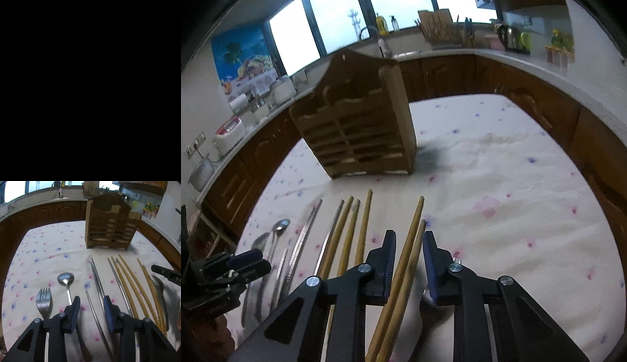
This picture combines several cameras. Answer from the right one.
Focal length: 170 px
Input: How far is the wooden rack at <359, 125> located from point <344, 147>?
A) 2.0 cm
B) 8.3 cm
C) 4.1 cm
Output: C
Input: distance from camera to the wooden rack at <359, 125>?
A) 8.4 cm
B) 17.1 cm
Output: B
Input: Given 5 cm, is point <434, 272> nearer the camera than that?
A) No
B) Yes
Output: A
